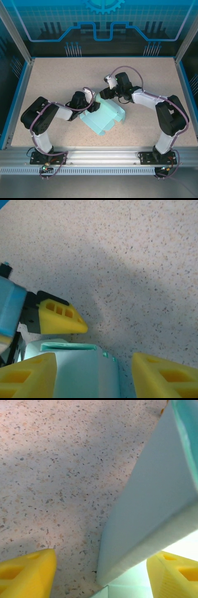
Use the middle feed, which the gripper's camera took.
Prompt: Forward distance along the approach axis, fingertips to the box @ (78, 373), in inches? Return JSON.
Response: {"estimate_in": 0.2}

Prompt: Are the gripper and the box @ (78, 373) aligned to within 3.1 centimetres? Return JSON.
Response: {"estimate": true}

